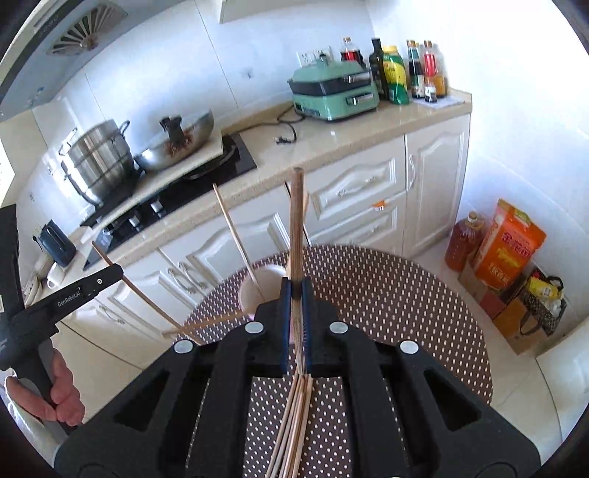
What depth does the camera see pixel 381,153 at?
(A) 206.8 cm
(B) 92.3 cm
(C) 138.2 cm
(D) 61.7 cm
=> (D) 61.7 cm
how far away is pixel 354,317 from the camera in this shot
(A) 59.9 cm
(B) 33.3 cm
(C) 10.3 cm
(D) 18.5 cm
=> (B) 33.3 cm
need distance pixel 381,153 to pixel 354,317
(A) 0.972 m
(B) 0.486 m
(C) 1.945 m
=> (B) 0.486 m
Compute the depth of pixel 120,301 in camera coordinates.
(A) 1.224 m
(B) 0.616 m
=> (B) 0.616 m
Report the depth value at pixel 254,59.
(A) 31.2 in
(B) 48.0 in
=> (A) 31.2 in
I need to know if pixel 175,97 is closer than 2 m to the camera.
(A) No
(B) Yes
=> (B) Yes
